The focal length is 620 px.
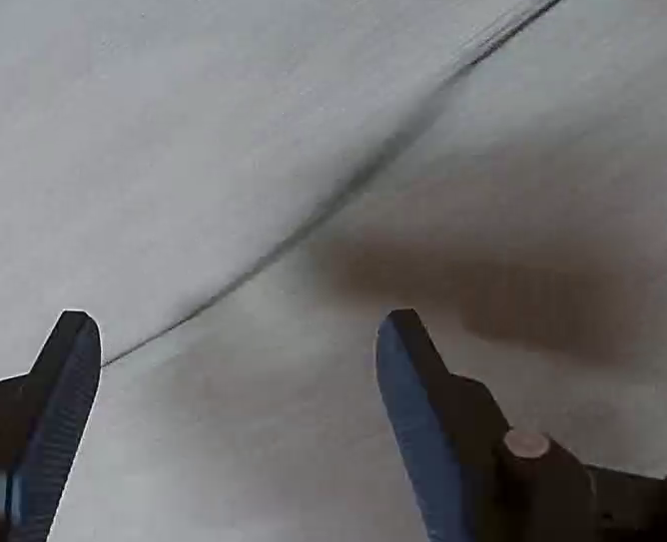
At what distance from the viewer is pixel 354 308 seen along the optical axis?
0.592 feet

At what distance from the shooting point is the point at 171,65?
0.192 m

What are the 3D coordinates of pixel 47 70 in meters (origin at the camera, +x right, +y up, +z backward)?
(-0.113, 0.078, -0.215)

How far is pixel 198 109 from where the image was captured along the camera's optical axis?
0.622ft

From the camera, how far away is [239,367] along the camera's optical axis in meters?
0.199

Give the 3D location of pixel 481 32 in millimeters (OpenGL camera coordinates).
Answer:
(42, 63, -155)

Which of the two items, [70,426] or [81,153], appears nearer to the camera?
[70,426]

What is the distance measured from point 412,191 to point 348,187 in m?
0.019

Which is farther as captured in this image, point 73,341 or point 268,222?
point 268,222

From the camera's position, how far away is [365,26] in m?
0.166

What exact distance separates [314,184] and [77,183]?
0.095 metres

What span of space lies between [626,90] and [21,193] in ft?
0.719

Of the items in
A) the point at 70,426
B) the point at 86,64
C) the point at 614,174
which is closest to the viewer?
the point at 70,426

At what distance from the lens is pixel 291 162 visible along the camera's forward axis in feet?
0.588

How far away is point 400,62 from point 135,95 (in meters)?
0.095

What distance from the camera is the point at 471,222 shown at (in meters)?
0.164

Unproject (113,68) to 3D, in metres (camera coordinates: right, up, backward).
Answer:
(-0.079, 0.072, -0.202)

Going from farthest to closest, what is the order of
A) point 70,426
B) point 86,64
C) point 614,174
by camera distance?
1. point 86,64
2. point 614,174
3. point 70,426

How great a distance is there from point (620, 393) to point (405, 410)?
0.268 feet

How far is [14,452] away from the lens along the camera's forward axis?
3.05 inches

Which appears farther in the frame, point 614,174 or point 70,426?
point 614,174

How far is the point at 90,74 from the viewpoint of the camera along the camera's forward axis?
0.206 metres

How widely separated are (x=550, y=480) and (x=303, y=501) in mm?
133
